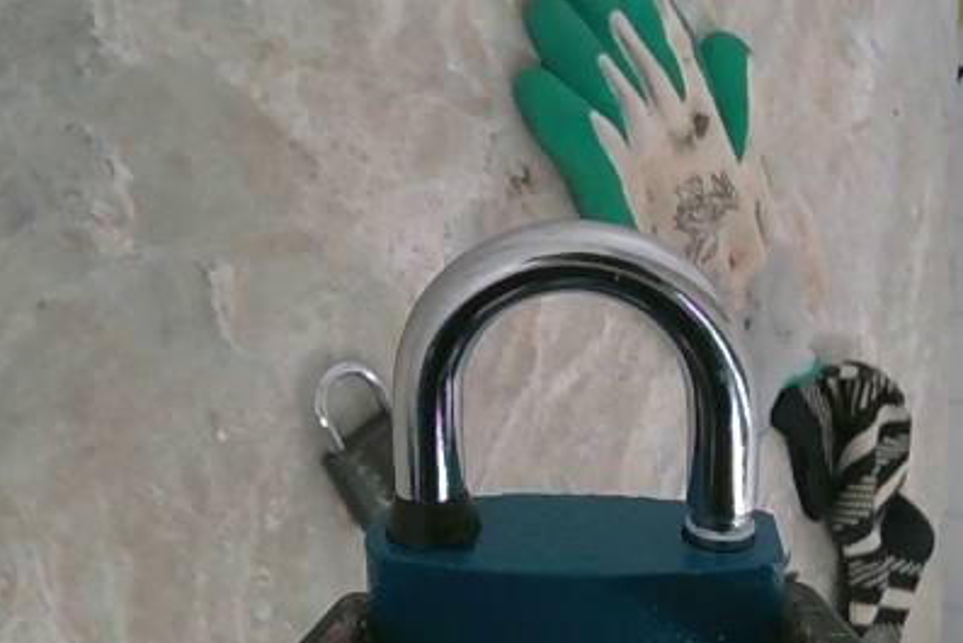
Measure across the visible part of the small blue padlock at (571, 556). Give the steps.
Physical span ≈ 3.6 cm
Edges: (369, 556), (784, 556)
Span in the image = 784 - 369 = 415 px
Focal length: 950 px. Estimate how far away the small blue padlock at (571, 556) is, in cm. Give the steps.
Distance from the camera = focal length * physical span / span in the image = 950 * 3.6 / 415 = 8.2 cm
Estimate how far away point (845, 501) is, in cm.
47.5
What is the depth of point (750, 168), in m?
0.427
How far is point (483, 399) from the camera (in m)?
0.331
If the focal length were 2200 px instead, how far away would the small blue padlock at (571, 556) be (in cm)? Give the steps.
Distance from the camera = focal length * physical span / span in the image = 2200 * 3.6 / 415 = 19.1 cm
